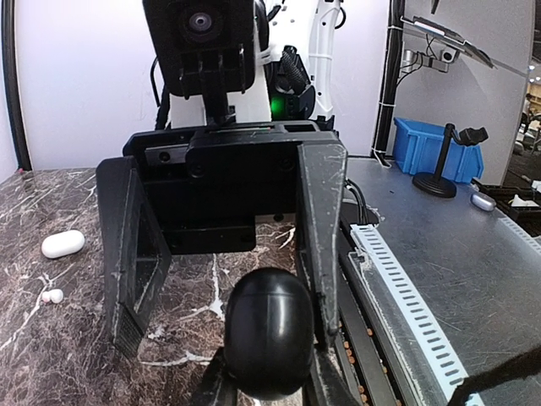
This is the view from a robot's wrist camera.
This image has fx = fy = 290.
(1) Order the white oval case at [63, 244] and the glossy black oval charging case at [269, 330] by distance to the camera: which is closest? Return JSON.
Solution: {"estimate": "glossy black oval charging case"}
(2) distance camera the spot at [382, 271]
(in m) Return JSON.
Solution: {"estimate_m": 0.344}
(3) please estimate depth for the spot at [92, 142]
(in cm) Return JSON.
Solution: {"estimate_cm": 66.5}
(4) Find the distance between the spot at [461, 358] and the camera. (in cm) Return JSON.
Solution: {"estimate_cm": 22.0}
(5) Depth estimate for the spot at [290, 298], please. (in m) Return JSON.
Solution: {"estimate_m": 0.070}
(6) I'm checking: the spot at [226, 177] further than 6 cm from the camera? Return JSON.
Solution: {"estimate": true}
